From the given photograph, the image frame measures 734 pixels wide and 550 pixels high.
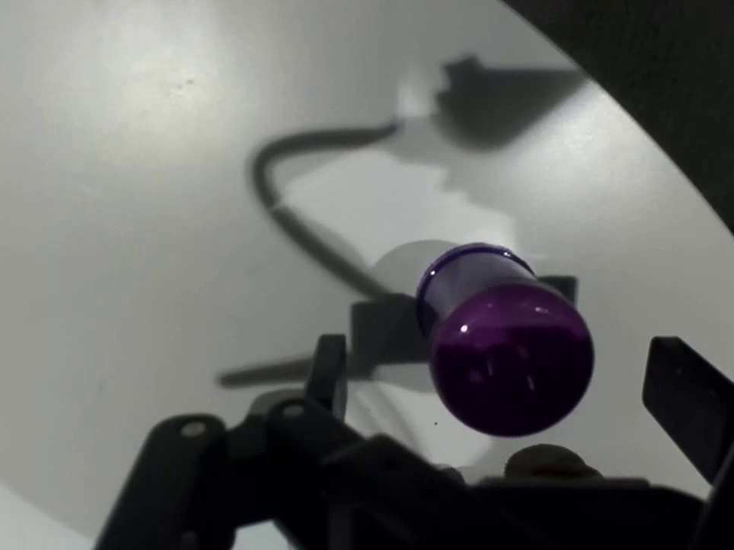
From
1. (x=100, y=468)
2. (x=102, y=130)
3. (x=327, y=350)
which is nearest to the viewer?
(x=327, y=350)

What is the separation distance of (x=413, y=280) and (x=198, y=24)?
0.113m

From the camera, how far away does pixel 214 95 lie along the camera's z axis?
0.190 metres

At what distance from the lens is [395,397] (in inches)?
8.84

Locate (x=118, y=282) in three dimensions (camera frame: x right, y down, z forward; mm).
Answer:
(-90, 3, 209)

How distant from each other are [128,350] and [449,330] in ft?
0.421

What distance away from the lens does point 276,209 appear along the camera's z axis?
0.202 meters

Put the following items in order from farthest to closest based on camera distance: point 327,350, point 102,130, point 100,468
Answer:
point 100,468, point 102,130, point 327,350

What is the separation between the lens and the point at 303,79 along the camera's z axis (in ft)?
0.620

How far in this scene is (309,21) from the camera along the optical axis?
184 millimetres

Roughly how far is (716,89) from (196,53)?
942 millimetres

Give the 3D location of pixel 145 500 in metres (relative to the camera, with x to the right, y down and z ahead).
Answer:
(-0.035, 0.036, 0.090)

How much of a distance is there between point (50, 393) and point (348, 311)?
4.70 inches

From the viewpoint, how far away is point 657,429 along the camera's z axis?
0.231 m

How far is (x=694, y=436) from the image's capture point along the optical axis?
13.1 cm

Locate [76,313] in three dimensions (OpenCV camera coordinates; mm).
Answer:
(-107, 14, 212)

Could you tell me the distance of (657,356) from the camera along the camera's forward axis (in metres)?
0.149

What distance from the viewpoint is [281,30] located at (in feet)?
0.605

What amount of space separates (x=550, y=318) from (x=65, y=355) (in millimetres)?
177

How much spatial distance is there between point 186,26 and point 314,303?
103mm

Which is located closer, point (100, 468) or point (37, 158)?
point (37, 158)

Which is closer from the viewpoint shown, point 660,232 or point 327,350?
point 327,350
